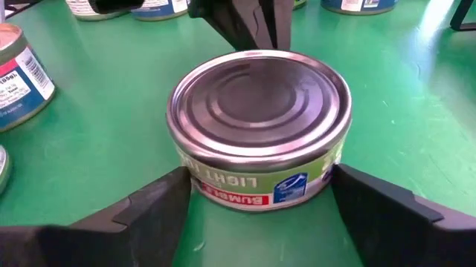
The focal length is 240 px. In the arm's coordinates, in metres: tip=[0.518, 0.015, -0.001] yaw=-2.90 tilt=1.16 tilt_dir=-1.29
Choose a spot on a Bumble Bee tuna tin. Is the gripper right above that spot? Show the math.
Bumble Bee tuna tin: pixel (260, 126)
Spot straight below the gripper: (264, 175)
Offset right in the image ≈ -0.001 m
Offset up in the image ≈ 0.003 m
Image right, in the arm's axes = (cos(yaw), sin(yaw)) = (cos(-2.90), sin(-2.90)) = (-0.971, -0.239)
Image up, in the arm's axes = (-sin(yaw), cos(yaw)) = (0.239, -0.971)
Move = offset right · image right + offset up · image up = -0.001 · (-0.971, -0.239) + 0.003 · (0.239, -0.971) = (0.002, -0.003) m
New position = tip + move = (0.518, 0.015) + (0.002, -0.003) = (0.520, 0.012) m
Distance to move = √(0.002² + (-0.003)²) = 0.004 m
Lined up (within 0.02 m)? 0.004 < 0.02, so yes
